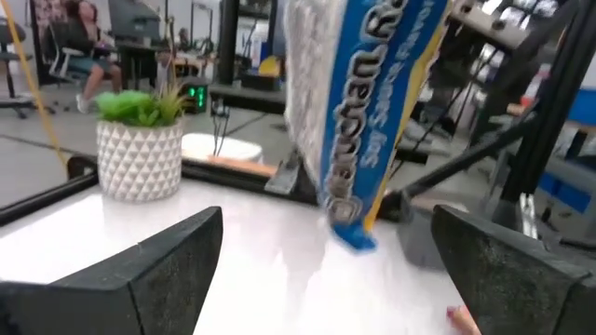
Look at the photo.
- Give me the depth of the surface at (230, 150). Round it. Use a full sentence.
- In this image, the depth of the surface at (230, 150) is roughly 150 cm.
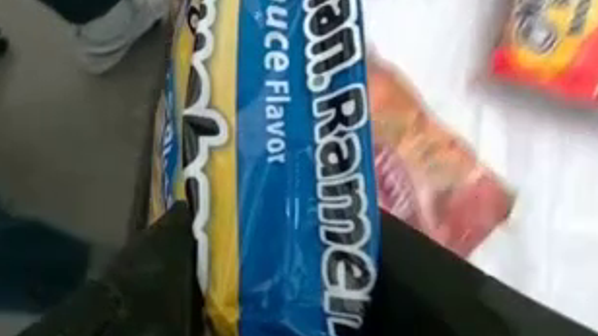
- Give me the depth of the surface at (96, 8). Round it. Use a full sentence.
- In this image, the depth of the surface at (96, 8) is roughly 106 cm.
